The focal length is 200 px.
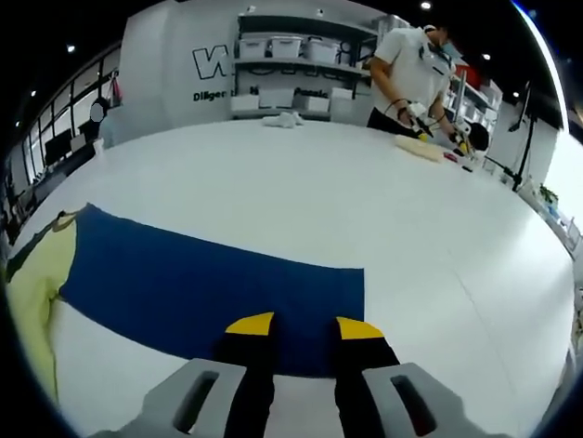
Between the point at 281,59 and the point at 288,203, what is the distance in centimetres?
187.1

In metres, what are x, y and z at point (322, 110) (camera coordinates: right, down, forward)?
(0.322, -1.178, 1.874)

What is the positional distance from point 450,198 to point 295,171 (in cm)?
32.0

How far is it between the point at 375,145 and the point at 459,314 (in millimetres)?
570

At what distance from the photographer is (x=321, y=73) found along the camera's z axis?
79.22 inches

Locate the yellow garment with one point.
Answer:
(34,273)

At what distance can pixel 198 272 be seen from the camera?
0.146 meters

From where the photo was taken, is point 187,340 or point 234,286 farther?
point 234,286

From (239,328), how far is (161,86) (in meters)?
2.797

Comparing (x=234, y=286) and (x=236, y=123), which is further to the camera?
(x=236, y=123)

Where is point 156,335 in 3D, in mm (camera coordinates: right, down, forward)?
(-97, 80, 96)

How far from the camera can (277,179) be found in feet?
0.964

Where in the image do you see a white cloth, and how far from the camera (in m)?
[282, 119], 0.641 m

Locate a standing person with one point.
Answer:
[410,73]

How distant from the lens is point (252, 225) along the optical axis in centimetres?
20.2

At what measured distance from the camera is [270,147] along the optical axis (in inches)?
17.14

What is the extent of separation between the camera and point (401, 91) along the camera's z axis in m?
0.741

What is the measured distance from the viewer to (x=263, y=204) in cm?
23.5

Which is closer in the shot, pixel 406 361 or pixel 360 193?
pixel 406 361

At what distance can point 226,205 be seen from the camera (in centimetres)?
23.1
